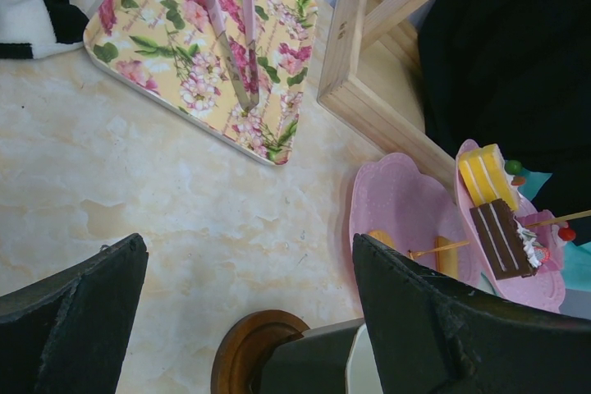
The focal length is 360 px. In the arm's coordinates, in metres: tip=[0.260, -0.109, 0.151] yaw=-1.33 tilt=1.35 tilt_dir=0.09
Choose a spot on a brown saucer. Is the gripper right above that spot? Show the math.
Brown saucer: pixel (263, 330)
Spot straight below the gripper: (142, 291)
Error right in the image: about 0.101 m
Error up in the image: about -0.023 m
Image right, in the arm's axes = (cos(yaw), sin(yaw)) = (cos(-1.33), sin(-1.33)) = (0.238, -0.971)
Image up, in the arm's axes = (-sin(yaw), cos(yaw)) = (0.971, 0.238)
Move = error right * image right + error up * image up = 0.101 * (0.238, -0.971) + (-0.023) * (0.971, 0.238) = (0.002, -0.104) m
Target = tip + move = (0.260, -0.109) + (0.002, -0.104) = (0.262, -0.213) m
Length of the move = sqrt(0.002^2 + (-0.104)^2) = 0.104 m
Lined up (within 0.02 m)? 0.104 >= 0.02, so no
